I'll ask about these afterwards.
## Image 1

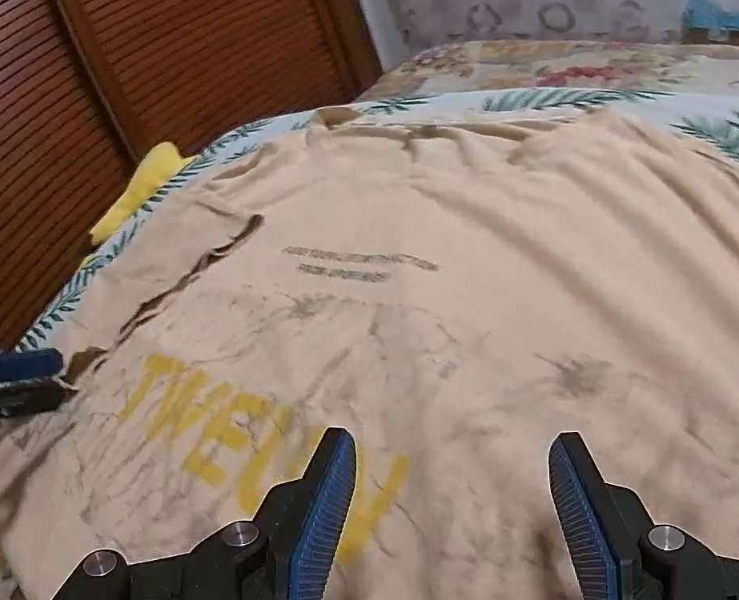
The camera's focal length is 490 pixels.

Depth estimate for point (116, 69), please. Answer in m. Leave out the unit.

0.828

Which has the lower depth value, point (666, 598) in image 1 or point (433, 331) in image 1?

point (666, 598) in image 1

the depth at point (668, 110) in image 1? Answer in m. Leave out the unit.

0.281

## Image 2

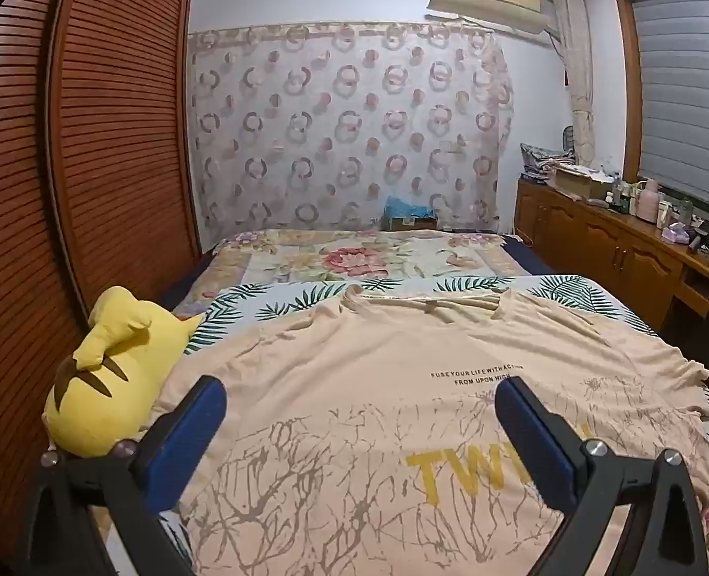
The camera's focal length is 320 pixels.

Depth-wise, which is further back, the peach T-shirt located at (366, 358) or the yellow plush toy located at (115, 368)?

yellow plush toy

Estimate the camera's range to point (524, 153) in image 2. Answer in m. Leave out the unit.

2.053

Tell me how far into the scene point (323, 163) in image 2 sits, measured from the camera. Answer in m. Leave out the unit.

2.063

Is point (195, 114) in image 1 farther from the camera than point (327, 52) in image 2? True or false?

False.

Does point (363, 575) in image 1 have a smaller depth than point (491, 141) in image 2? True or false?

True.

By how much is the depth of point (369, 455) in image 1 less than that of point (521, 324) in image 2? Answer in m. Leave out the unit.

0.214

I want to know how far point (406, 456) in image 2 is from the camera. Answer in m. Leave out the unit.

0.229

